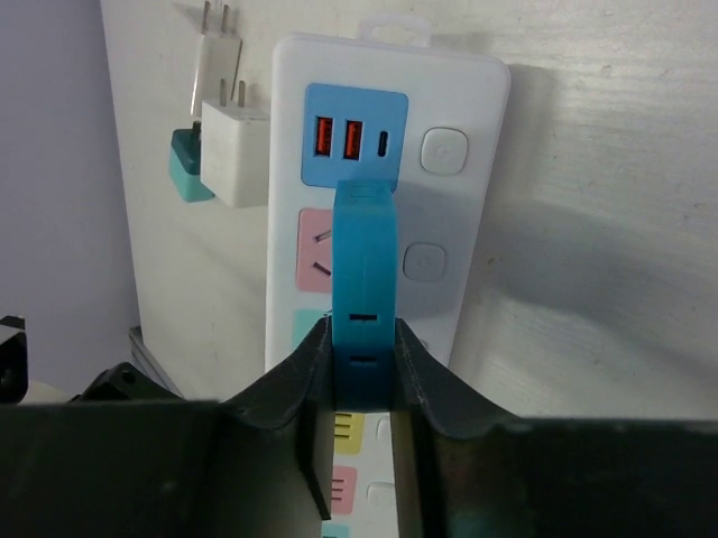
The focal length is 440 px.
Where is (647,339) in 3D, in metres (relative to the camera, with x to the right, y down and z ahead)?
(0.092, 0.021, 0.143)

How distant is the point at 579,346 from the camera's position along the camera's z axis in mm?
161

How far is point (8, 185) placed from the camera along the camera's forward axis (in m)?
0.519

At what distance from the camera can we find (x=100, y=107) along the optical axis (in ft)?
1.813

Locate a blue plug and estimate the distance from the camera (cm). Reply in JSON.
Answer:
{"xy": [365, 258], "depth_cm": 11.5}

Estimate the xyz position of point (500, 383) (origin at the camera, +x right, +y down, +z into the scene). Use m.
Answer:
(0.057, 0.047, 0.190)

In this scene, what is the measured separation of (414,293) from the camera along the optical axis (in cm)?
16.6

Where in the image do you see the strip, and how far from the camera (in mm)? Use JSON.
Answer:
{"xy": [460, 224], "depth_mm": 156}

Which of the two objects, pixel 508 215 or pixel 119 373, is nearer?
pixel 508 215

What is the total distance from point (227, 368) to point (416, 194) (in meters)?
0.333

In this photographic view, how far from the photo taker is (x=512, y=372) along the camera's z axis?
18.5cm

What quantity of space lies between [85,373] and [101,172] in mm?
301

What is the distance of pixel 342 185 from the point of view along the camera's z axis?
14.2 centimetres

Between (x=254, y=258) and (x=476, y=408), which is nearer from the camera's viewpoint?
(x=476, y=408)

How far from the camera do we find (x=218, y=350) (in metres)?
0.429

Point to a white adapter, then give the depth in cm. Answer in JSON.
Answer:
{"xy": [233, 151], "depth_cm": 26.4}

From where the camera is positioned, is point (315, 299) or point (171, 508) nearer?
point (171, 508)

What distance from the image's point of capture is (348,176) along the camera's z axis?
0.148 metres

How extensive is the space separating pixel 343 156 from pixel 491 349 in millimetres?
104

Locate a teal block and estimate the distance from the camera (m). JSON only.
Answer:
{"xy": [185, 168], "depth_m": 0.332}

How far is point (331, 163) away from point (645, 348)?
0.396 feet
